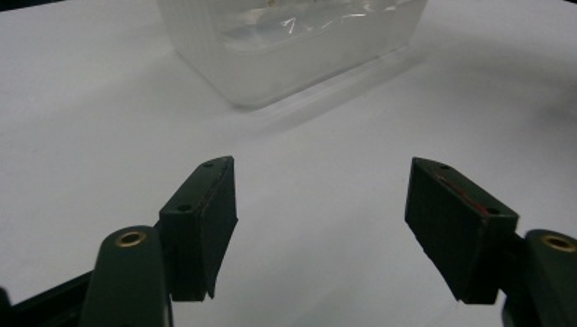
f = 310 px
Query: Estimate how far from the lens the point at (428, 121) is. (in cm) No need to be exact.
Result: ~24 centimeters
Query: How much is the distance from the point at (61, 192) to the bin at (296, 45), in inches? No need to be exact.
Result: ~7 inches
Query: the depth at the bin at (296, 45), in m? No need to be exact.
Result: ~0.22 meters
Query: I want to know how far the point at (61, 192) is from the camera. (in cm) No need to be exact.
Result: ~18 centimeters
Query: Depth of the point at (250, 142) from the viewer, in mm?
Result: ~214 millimeters
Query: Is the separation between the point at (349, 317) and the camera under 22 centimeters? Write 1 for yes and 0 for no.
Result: 1
